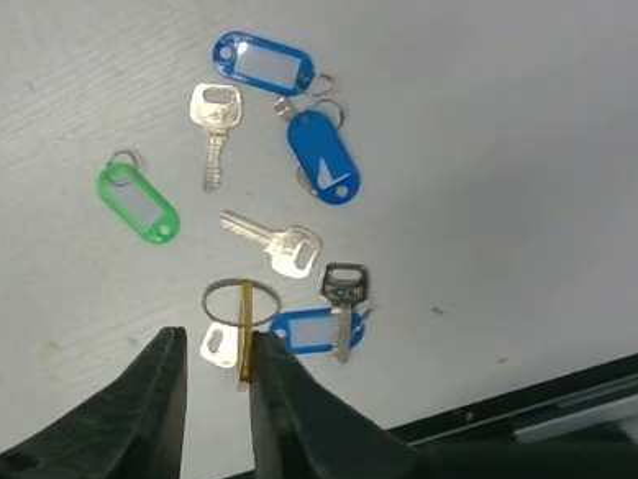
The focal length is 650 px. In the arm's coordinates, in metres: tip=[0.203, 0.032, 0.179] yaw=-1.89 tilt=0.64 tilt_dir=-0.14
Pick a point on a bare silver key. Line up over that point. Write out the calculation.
Bare silver key: pixel (217, 104)
Spot straight below the gripper: (270, 209)
Error right in the picture ≈ -0.026 m
Error up in the picture ≈ 0.051 m
Picture right, in the arm's axes = (cos(yaw), sin(yaw)) = (cos(-1.89), sin(-1.89)) = (-0.314, -0.949)
Picture up, in the arm's axes = (-sin(yaw), cos(yaw)) = (0.949, -0.314)
Move = error right × picture right + error up × picture up = -0.026 × (-0.314, -0.949) + 0.051 × (0.949, -0.314) = (0.057, 0.009) m
New position = tip + move = (0.203, 0.032) + (0.057, 0.009) = (0.260, 0.041) m
Length of the move = √(0.057² + 0.009²) = 0.058 m
Lined up already (within 0.02 m)? 0.058 ≥ 0.02, so no
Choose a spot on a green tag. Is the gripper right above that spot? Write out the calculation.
Green tag: pixel (136, 202)
Spot straight below the gripper: (270, 209)
Error right in the picture ≈ -0.067 m
Error up in the picture ≈ 0.003 m
Picture right, in the arm's axes = (cos(yaw), sin(yaw)) = (cos(-1.89), sin(-1.89)) = (-0.314, -0.949)
Picture up, in the arm's axes = (-sin(yaw), cos(yaw)) = (0.949, -0.314)
Move = error right × picture right + error up × picture up = -0.067 × (-0.314, -0.949) + 0.003 × (0.949, -0.314) = (0.024, 0.063) m
New position = tip + move = (0.203, 0.032) + (0.024, 0.063) = (0.227, 0.095) m
Length of the move = √(0.024² + 0.063²) = 0.067 m
Lined up (within 0.02 m)? 0.067 ≥ 0.02, so no
